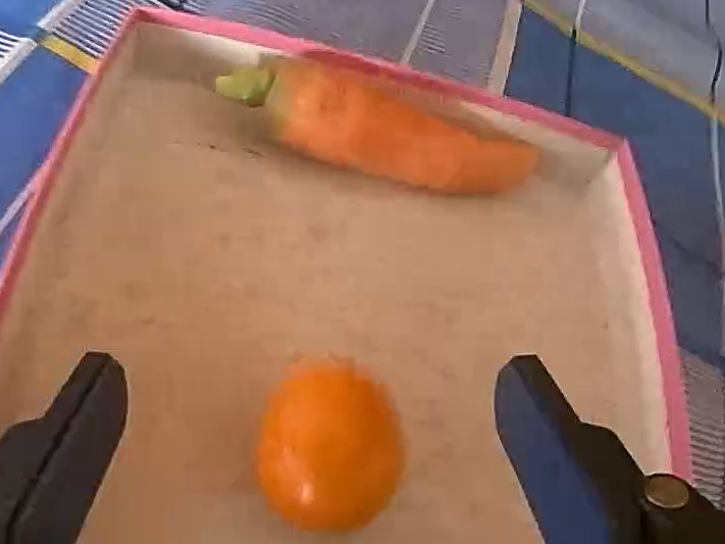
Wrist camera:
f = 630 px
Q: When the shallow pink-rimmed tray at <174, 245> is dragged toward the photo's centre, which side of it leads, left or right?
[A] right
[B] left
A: A
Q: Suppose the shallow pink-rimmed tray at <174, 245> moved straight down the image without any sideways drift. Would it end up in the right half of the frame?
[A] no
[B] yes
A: A
